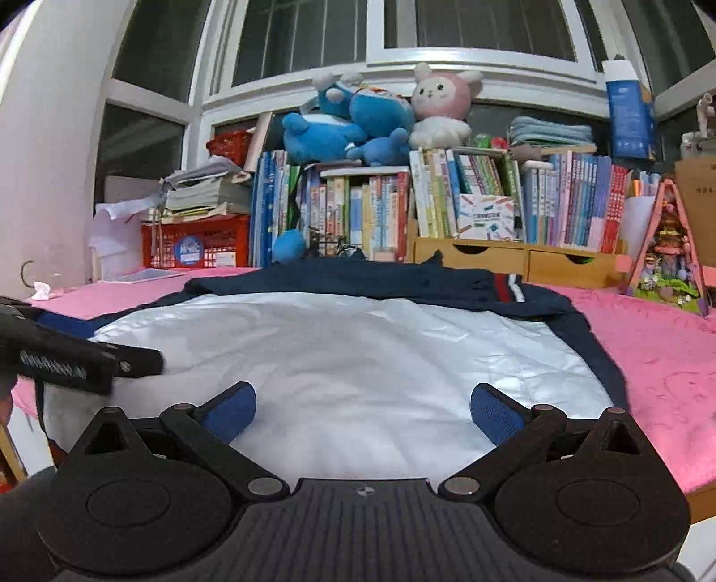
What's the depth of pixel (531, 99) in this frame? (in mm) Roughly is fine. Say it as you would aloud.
Six hundred ninety-five millimetres
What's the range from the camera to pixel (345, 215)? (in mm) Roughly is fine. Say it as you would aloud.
Seven hundred thirty millimetres
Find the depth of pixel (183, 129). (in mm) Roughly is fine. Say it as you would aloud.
Eight hundred eighty-six millimetres
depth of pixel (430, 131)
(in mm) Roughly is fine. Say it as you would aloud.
Six hundred eighty-five millimetres
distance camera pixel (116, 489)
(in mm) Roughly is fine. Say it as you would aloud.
Forty-four millimetres
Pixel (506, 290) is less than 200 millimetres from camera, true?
No
